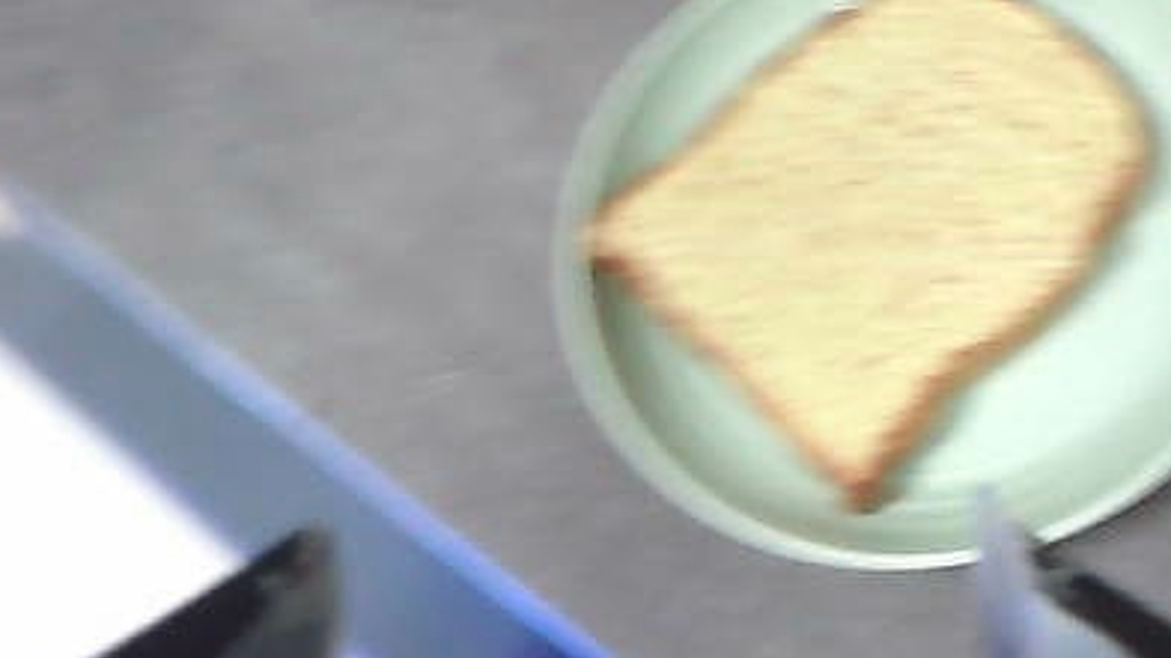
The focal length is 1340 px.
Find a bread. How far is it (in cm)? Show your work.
Position in the image: (904, 192)
Edge pixels: (727, 369), (1056, 24)
Size in pixels = sqrt((1056 - 727)**2 + (369 - 24)**2) = 477 px
True size ~ 13.4 cm
Distance = focal length * true size / size in pixels = 1340 * 13.4 / 477 = 37.6 cm
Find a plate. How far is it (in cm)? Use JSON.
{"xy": [1103, 406], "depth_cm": 35.2}
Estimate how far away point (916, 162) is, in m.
0.38
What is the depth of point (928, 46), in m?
0.39
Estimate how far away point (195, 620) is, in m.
0.10
